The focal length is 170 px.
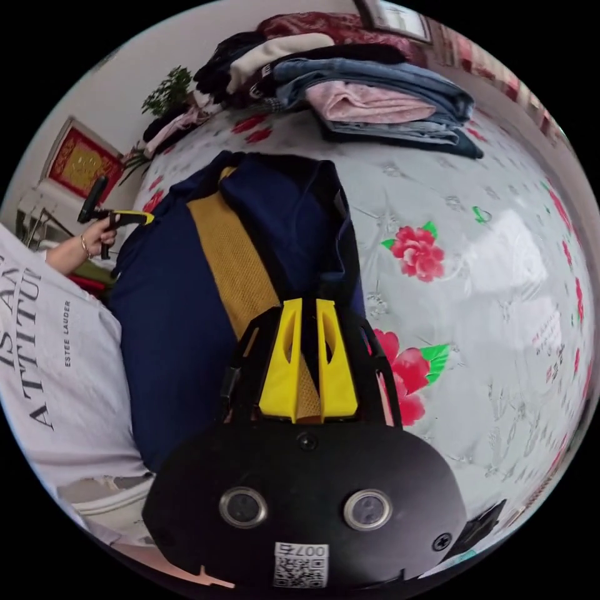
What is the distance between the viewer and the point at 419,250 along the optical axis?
19.2cm

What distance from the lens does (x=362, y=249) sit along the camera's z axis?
0.210m

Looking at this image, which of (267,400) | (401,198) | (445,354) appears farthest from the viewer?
(401,198)

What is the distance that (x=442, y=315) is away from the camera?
174 mm

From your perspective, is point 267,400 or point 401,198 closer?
point 267,400

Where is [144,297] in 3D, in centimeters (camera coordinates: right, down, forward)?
(-32.2, -1.8, 27.5)

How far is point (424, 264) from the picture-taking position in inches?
7.42

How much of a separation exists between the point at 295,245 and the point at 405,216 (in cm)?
16.3

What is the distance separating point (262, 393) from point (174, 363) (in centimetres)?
25.4

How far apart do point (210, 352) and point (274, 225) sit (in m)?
0.202

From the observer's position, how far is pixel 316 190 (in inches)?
9.30

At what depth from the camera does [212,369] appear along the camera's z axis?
217 mm

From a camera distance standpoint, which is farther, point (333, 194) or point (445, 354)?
point (333, 194)

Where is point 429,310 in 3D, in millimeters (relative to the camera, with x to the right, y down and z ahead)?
(157, 4, 179)

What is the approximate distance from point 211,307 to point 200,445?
221 mm

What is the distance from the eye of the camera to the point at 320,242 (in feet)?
0.724

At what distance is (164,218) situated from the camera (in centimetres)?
30.7

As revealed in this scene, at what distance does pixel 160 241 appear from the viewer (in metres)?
0.293

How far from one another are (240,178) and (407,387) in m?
0.427

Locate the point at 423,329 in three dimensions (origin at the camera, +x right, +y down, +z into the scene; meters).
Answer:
(0.147, 0.027, 0.178)

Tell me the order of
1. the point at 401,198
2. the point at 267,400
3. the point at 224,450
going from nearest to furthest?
the point at 224,450
the point at 267,400
the point at 401,198

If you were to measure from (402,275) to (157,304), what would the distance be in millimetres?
403

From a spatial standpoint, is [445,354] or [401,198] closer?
[445,354]
